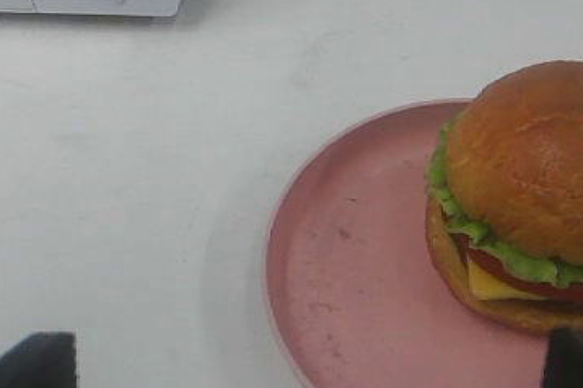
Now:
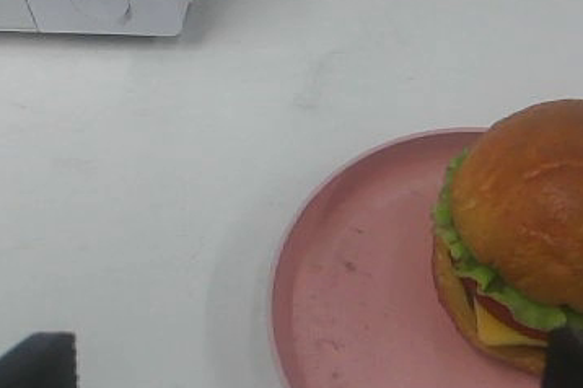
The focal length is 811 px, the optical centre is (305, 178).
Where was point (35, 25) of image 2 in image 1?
[33, 5]
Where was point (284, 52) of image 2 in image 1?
[279, 33]
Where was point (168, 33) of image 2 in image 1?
[165, 13]
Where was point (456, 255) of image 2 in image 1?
[449, 211]
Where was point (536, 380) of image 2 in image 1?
[529, 340]
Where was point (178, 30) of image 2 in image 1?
[175, 10]
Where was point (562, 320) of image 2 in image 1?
[554, 272]
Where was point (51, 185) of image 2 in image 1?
[48, 158]
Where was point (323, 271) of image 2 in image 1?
[317, 238]
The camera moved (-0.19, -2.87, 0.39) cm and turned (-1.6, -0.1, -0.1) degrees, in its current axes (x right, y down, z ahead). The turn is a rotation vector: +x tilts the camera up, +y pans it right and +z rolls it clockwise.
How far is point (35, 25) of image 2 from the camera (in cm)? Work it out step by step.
Match in image 1: (33, 5)
Lens distortion: small
With the camera's turn undone = (33, 5) rotated by (1.6, 0.1, 0.1) degrees = (33, -19)
Shift in y = -19 - 25 = -44 px
Pixels from centre = -19 - 178 = -197 px
Depth = (focal length × move down - pixels from centre × move ahead) / shift = (811 × (-2.87) - (-197) × 0.39) / (-44) = (-2327.57 - (-76.83)) / (-44) = -2250.74 / (-44) = 51.2 cm
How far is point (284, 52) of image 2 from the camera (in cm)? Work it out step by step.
Match in image 1: (279, 33)
Lens distortion: small
With the camera's turn undone = (279, 33) rotated by (1.6, 0.1, 0.1) degrees = (281, 9)
Shift in y = 9 - 52 = -43 px
Pixels from centre = 9 - 178 = -169 px
Depth = (focal length × move down - pixels from centre × move ahead) / shift = (811 × (-2.87) - (-169) × 0.39) / (-43) = (-2327.57 - (-65.91)) / (-43) = -2261.66 / (-43) = 52.6 cm
